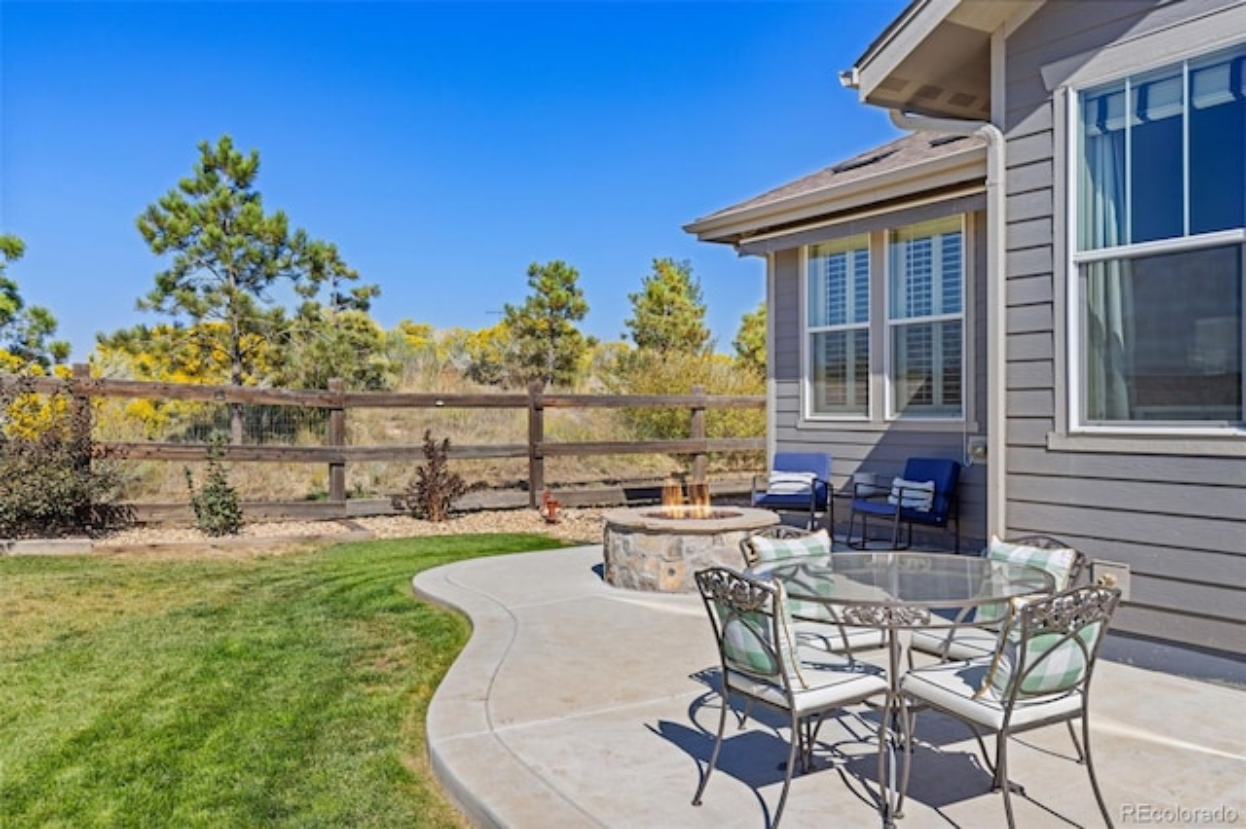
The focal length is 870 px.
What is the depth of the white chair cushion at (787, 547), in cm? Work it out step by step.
Edge pixels: (743, 549), (831, 541)
Real size ~ 38.9 cm
Apparent size = sqrt((831 - 743)**2 + (549 - 541)**2) = 88 px
Distance from the camera = focal length * real size / apparent size = 870 * 38.9 / 88 = 384.6 cm
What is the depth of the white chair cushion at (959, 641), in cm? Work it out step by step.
Edge pixels: (911, 642), (997, 642)
Real size ~ 37.9 cm
Apparent size = 997 - 911 = 86 px
Distance from the camera = focal length * real size / apparent size = 870 * 37.9 / 86 = 383.4 cm
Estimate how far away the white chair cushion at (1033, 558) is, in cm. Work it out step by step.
Edge pixels: (988, 546), (1074, 569)
Real size ~ 36.7 cm
Apparent size = sqrt((1074 - 988)**2 + (569 - 546)**2) = 89 px
Distance from the camera = focal length * real size / apparent size = 870 * 36.7 / 89 = 358.8 cm
